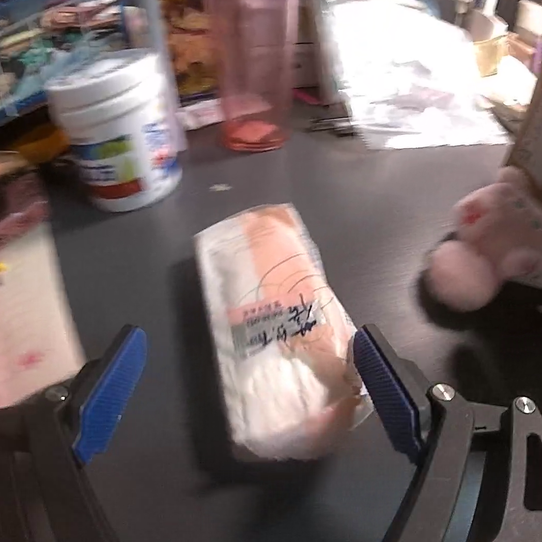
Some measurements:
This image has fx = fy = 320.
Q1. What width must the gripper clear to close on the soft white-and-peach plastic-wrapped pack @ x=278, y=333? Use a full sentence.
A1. The width of the soft white-and-peach plastic-wrapped pack @ x=278, y=333 is 5.5 cm.

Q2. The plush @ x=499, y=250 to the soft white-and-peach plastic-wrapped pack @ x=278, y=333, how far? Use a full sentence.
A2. The distance separating the plush @ x=499, y=250 and the soft white-and-peach plastic-wrapped pack @ x=278, y=333 is roughly 12.2 cm.

